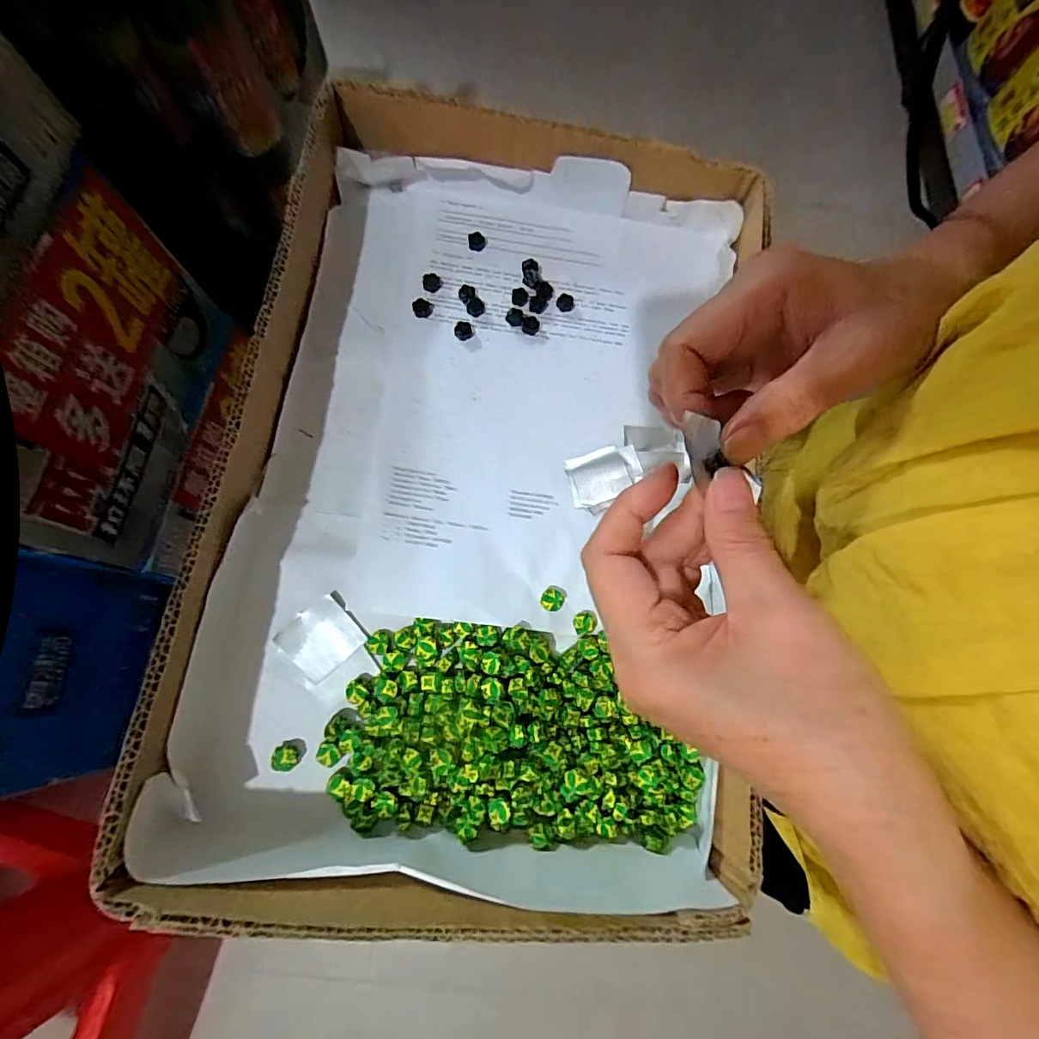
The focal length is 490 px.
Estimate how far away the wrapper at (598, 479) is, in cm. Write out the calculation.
Edge pixels: (571, 490), (640, 467)
Real span ≈ 4.7 cm
Apparent span = √((640 − 571)² + (490 − 467)²) = 73 px
Distance from the camera = focal length × real span ÷ apparent span = 490 × 4.7 ÷ 73 = 31.5 cm
